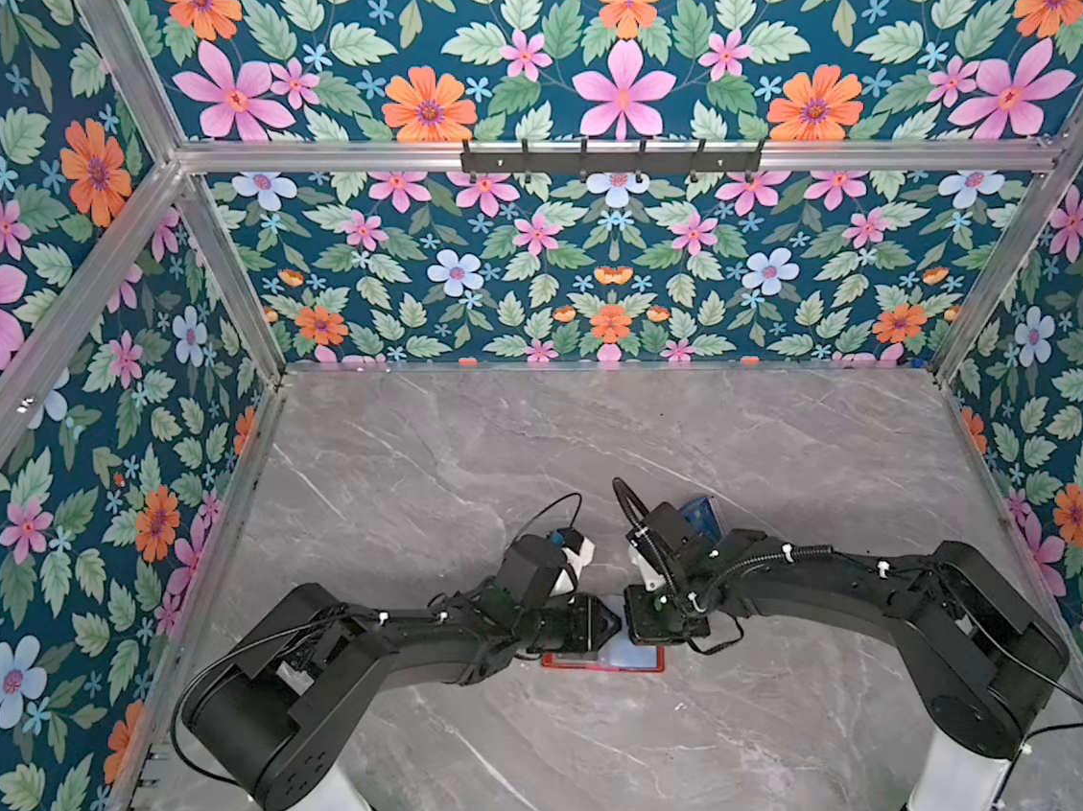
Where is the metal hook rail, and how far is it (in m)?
(700, 163), 0.935 m
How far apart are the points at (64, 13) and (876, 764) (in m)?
1.257
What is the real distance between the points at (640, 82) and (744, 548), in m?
0.593
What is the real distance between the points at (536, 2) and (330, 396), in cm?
69.6
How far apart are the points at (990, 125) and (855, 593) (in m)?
0.734
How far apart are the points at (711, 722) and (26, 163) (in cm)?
98.0
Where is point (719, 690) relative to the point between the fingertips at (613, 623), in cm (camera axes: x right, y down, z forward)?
13.2, 7.8, -2.5
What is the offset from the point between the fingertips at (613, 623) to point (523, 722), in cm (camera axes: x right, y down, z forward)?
-11.3, 11.0, -4.1
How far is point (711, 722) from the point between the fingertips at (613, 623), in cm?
16.6
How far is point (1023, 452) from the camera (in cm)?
107.7
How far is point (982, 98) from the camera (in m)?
0.900
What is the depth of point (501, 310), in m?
1.177
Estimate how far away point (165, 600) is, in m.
0.980
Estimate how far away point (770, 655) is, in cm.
91.3
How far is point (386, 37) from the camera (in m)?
0.845
